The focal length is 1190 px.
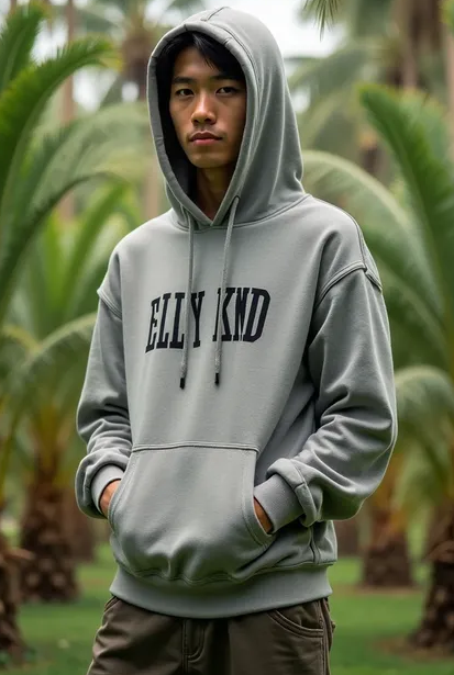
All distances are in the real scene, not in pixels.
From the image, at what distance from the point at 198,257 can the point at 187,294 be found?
0.42 feet

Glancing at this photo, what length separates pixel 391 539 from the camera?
17627 millimetres

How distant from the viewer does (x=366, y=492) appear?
2660 millimetres

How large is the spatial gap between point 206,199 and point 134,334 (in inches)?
15.5

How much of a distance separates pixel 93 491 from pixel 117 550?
0.51ft

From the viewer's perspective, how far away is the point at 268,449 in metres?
2.67

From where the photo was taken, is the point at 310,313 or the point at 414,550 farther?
the point at 414,550

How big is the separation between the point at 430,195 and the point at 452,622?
383 centimetres

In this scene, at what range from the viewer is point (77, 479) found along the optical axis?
2.93 m

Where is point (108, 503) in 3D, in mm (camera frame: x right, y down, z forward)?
(-274, 384, 2759)

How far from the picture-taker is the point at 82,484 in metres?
2.90

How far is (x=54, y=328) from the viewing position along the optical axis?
13794mm

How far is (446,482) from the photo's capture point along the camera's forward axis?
38.0ft

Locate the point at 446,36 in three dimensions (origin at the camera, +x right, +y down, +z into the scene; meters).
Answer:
(4.61, -6.31, 24.95)

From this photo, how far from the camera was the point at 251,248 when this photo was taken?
2811 millimetres

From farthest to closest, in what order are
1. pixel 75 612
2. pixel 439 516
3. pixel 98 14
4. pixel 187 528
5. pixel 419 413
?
pixel 98 14 → pixel 439 516 → pixel 75 612 → pixel 419 413 → pixel 187 528

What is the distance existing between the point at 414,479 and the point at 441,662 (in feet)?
20.0

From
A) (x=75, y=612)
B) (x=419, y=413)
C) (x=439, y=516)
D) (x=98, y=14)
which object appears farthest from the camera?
(x=98, y=14)

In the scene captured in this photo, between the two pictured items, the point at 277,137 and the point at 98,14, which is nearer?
the point at 277,137

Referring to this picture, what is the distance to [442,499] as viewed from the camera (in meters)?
14.4

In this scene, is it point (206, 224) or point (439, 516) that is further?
point (439, 516)

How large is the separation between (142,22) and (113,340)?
91.5ft

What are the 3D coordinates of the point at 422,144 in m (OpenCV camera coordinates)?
(1.57, -1.56, 9.59)
